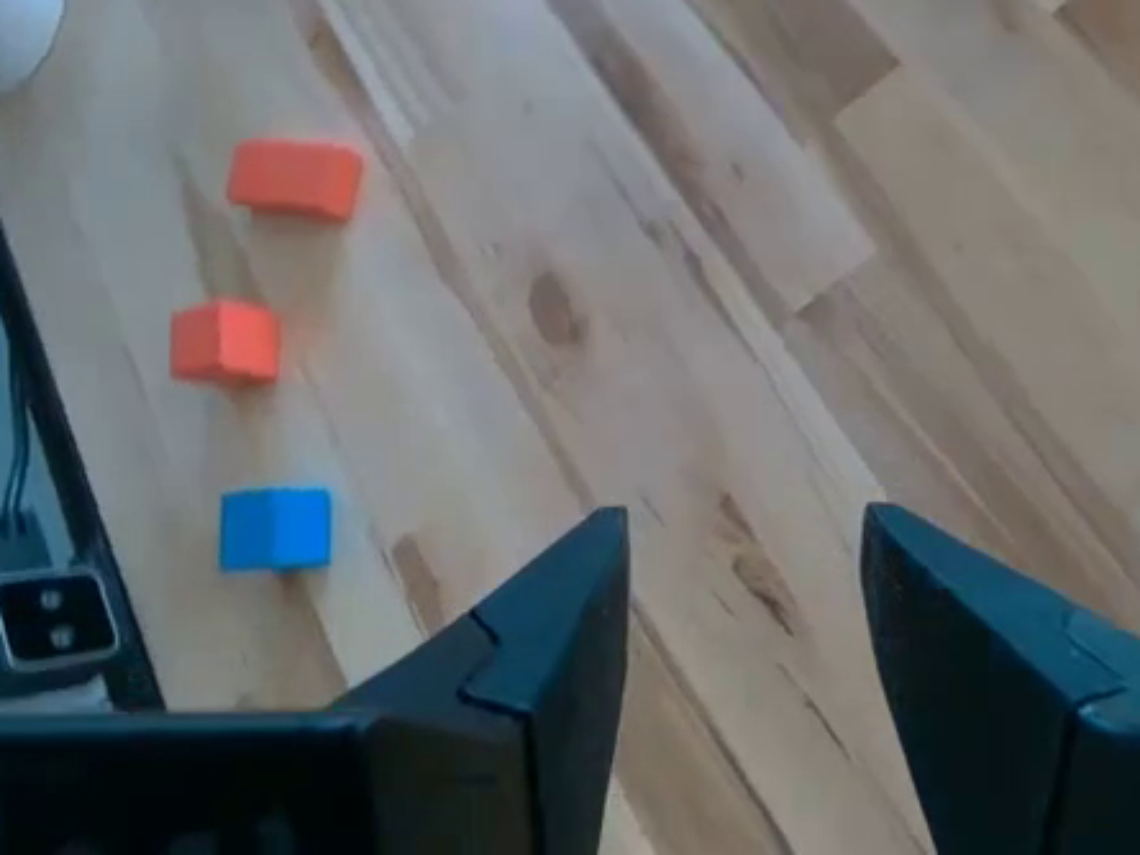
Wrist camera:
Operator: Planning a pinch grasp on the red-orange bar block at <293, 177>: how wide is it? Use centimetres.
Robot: ~3.2 centimetres
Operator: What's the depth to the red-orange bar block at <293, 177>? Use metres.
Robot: ~0.362 metres
